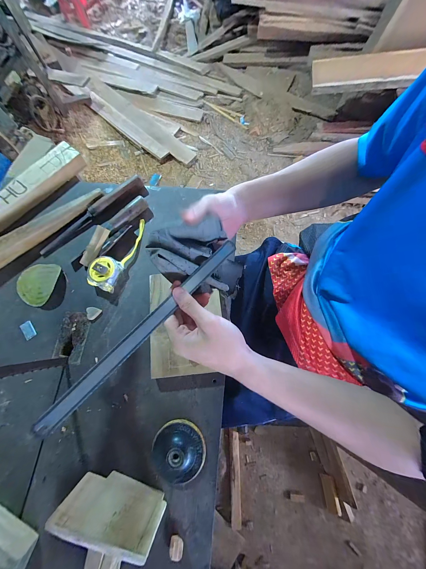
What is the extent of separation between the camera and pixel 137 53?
6.157ft

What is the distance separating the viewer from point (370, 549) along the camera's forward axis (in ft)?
2.71

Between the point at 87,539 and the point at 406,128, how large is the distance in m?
0.62

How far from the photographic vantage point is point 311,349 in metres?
0.38

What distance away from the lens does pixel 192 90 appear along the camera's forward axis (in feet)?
5.69

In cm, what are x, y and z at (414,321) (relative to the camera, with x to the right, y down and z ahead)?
(22.2, 4.1, 22.3)

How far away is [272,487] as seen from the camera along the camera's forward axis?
884mm

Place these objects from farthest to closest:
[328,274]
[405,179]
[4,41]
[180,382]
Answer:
[4,41] > [180,382] > [328,274] > [405,179]

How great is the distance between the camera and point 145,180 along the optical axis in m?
1.49

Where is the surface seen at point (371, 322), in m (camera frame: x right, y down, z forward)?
(0.215, 0.052, 0.275)

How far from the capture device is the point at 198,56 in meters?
1.84

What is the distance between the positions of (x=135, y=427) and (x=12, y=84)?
2041 millimetres

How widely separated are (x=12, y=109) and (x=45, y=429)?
6.360 ft

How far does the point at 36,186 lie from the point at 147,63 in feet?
7.20

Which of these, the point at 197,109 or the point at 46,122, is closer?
the point at 46,122

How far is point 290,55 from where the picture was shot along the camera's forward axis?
5.446 feet

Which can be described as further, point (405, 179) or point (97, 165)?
point (97, 165)

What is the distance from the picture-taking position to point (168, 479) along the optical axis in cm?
33.7

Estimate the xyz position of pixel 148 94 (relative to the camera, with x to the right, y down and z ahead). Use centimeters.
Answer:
(-54.0, -159.2, 170.3)

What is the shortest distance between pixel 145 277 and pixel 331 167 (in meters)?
0.40

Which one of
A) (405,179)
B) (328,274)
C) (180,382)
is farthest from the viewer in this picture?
(180,382)

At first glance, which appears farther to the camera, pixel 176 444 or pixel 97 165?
pixel 97 165

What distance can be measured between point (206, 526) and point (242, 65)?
8.887ft
